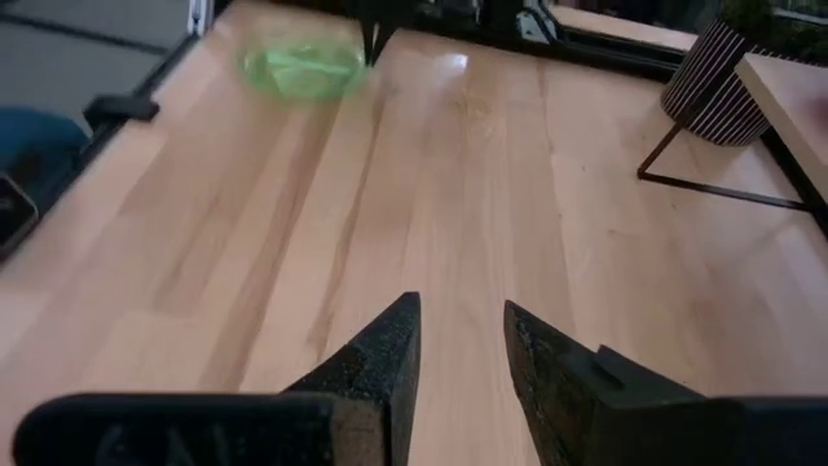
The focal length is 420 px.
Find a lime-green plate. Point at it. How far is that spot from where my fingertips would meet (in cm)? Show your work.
Where the fingertips would meet: at (459, 306), depth ≈ 10.9 cm
Lime-green plate: at (305, 70), depth ≈ 48.1 cm
Ahead = object depth − fingertip depth = 48.1 − 10.9 = 37.2 cm
Right of the fingertips ≈ -13.9 cm
Down from the fingertips ≈ -20.7 cm
Straight-line distance = √(ahead² + right² + down²) = √(37.2² + (-13.9)² + (-20.7)²) = 44.8 cm
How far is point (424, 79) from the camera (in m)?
0.507
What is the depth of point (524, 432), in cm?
27.3
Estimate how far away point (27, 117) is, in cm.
33.8
